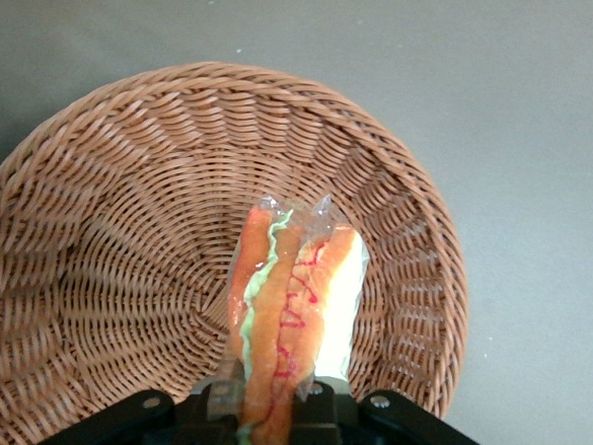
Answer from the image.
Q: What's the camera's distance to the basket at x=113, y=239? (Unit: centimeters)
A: 25.4 cm
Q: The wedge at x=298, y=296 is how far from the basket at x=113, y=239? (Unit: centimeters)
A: 17.3 cm
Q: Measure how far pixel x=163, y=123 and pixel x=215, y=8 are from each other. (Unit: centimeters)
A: 9.6 cm
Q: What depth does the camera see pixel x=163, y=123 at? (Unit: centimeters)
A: 23.6 cm
